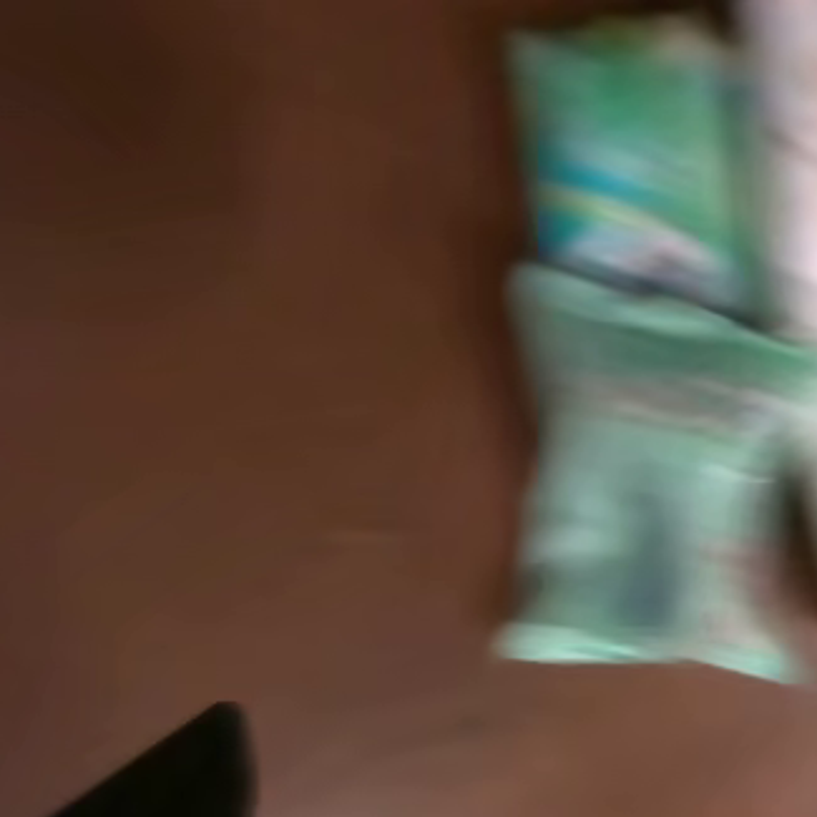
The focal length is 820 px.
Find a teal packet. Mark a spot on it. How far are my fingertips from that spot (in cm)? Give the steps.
Where the fingertips would meet: pixel (529, 749), depth ≈ 9.5 cm
Teal packet: pixel (669, 388), depth ≈ 22.1 cm
Forward = object depth - fingertip depth = 22.1 - 9.5 = 12.6 cm
Right of the fingertips ≈ 3.8 cm
Down from the fingertips ≈ -5.1 cm
Distance = √(forward² + right² + down²) = √(12.6² + 3.8² + (-5.1)²) = 14.1 cm
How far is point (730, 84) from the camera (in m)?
0.216
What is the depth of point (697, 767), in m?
0.293
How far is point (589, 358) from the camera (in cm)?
23.4
